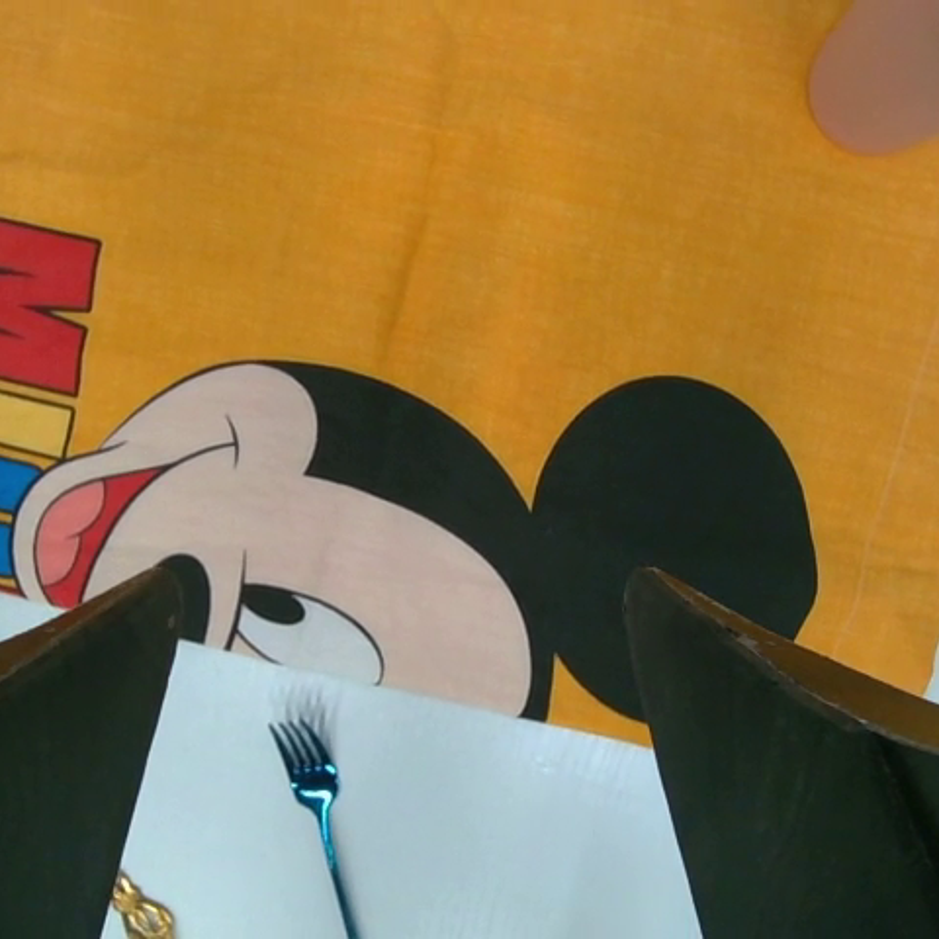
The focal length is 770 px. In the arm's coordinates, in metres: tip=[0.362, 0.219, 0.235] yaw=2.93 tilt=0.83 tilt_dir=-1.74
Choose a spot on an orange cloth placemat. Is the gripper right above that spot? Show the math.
Orange cloth placemat: pixel (380, 196)
Going straight down, the gripper lands at: (428, 499)
Error right in the picture ≈ -0.023 m
Error up in the picture ≈ 0.138 m
Picture right, in the arm's axes = (cos(yaw), sin(yaw)) = (cos(2.93), sin(2.93)) = (-0.978, 0.210)
Picture up, in the arm's axes = (-sin(yaw), cos(yaw)) = (-0.210, -0.978)
Move = error right × picture right + error up × picture up = -0.023 × (-0.978, 0.210) + 0.138 × (-0.210, -0.978) = (-0.006, -0.140) m
Goal = tip + move = (0.362, 0.219) + (-0.006, -0.140) = (0.356, 0.079) m
Length of the move = √((-0.006)² + (-0.140)²) = 0.140 m
Lined up (within 0.02 m)? 0.140 ≥ 0.02, so no
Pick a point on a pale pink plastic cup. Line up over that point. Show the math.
Pale pink plastic cup: pixel (928, 69)
Going straight down, the gripper lands at: (428, 499)
Error right in the picture ≈ 0.178 m
Error up in the picture ≈ 0.159 m
Picture right, in the arm's axes = (cos(yaw), sin(yaw)) = (cos(2.93), sin(2.93)) = (-0.978, 0.210)
Picture up, in the arm's axes = (-sin(yaw), cos(yaw)) = (-0.210, -0.978)
Move = error right × picture right + error up × picture up = 0.178 × (-0.978, 0.210) + 0.159 × (-0.210, -0.978) = (-0.207, -0.118) m
Goal = tip + move = (0.362, 0.219) + (-0.207, -0.118) = (0.155, 0.101) m
Length of the move = √((-0.207)² + (-0.118)²) = 0.238 m
Lined up already (within 0.02 m)? 0.238 ≥ 0.02, so no
